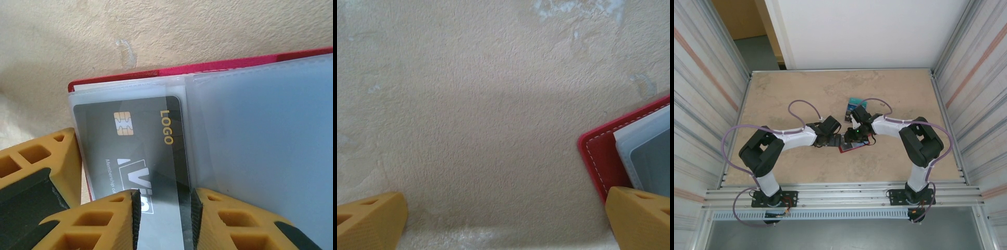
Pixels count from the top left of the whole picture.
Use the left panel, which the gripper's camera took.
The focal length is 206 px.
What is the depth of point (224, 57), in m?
0.07
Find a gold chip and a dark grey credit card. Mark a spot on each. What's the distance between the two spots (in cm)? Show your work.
Gold chip: pixel (123, 124), depth ~ 9.1 cm
Dark grey credit card: pixel (130, 135), depth ~ 9.1 cm
Gap across the image ~ 0.6 cm
Depth gap = 9.1 - 9.1 = 0.0 cm
Straight-line distance = sqrt(gap across the image**2 + depth gap**2) = sqrt(0.6**2 + 0.0**2) = 0.6 cm
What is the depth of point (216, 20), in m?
0.07
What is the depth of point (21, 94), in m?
0.14
